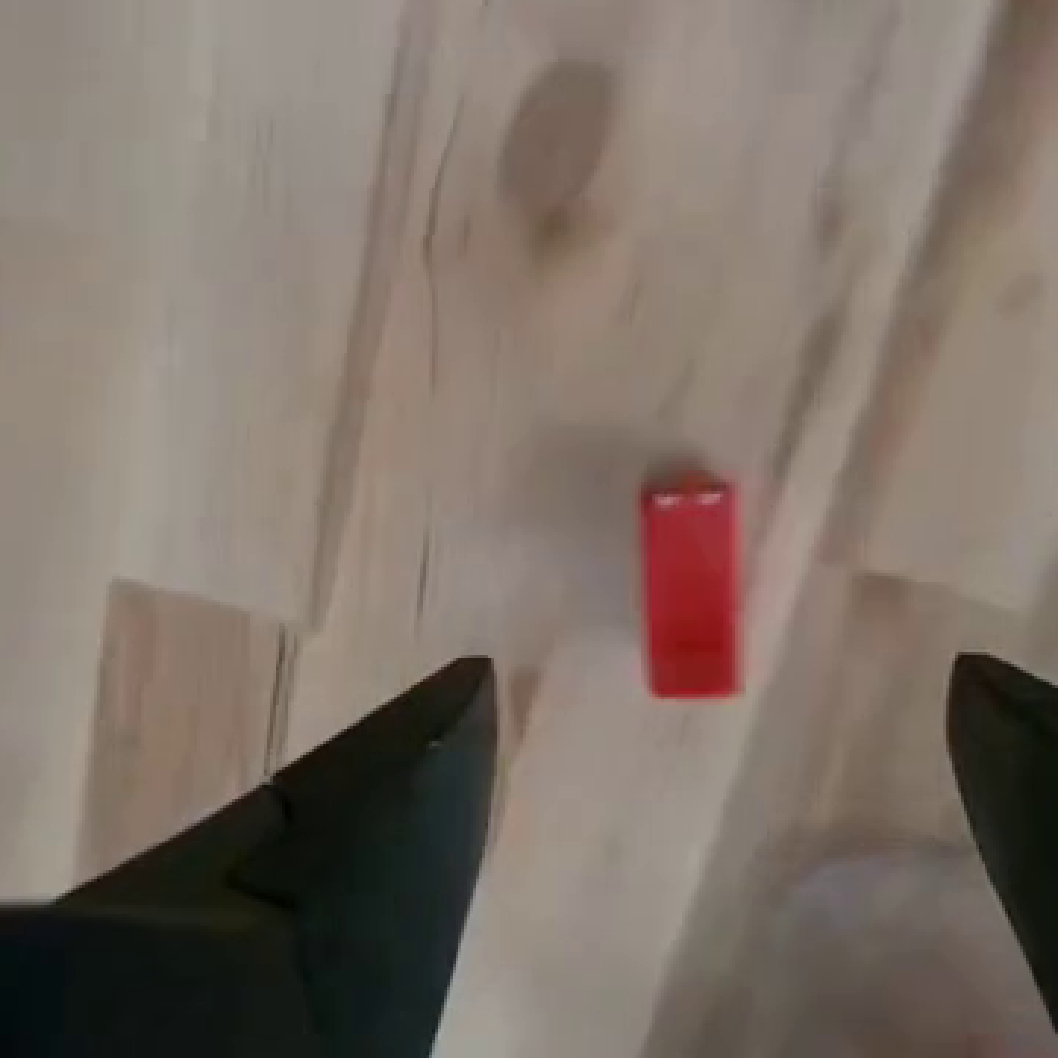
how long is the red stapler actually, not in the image Estimated 4.3 centimetres.
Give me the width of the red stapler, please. 1.7 centimetres wide.
